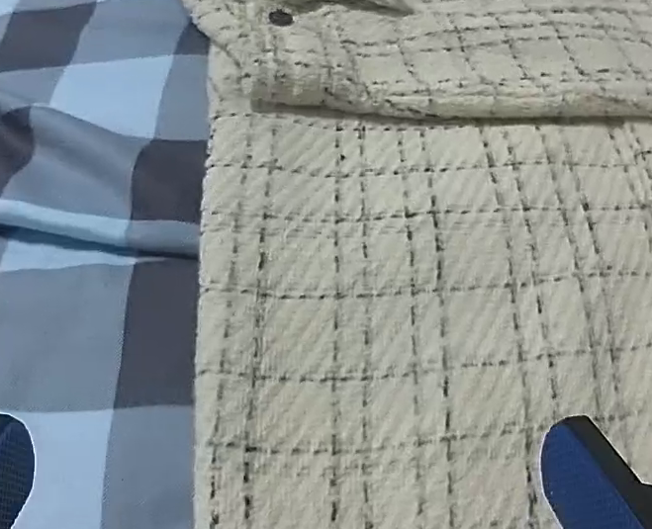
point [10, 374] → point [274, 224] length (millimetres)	147
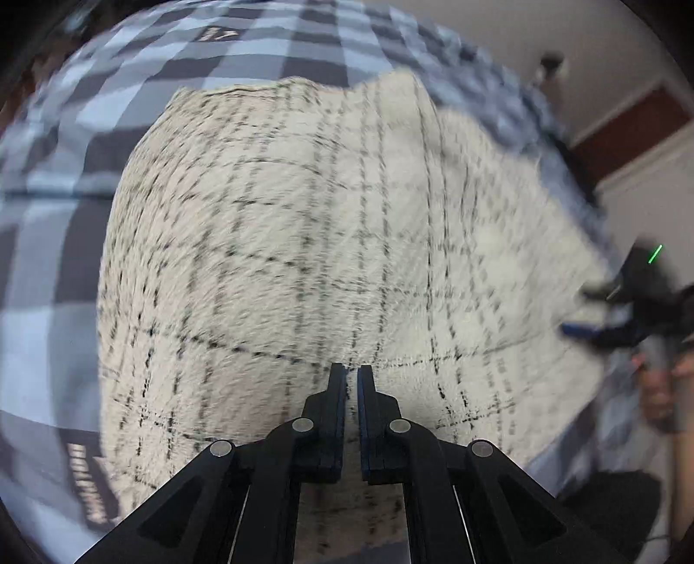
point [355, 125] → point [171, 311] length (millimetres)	216
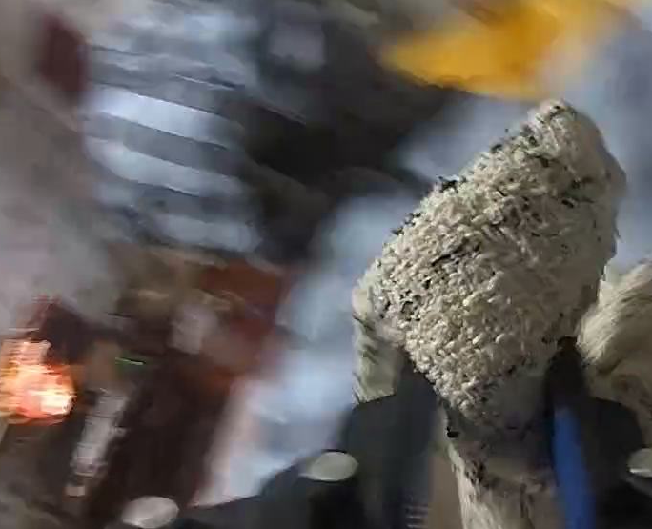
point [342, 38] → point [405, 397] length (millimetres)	1488
